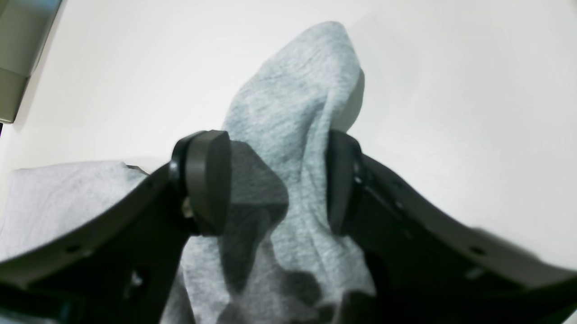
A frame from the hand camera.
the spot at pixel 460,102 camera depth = 0.114 m
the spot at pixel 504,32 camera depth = 0.111 m
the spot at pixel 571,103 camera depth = 0.097 m
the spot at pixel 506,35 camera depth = 0.111 m
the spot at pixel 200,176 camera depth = 0.080 m
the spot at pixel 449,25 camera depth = 0.122 m
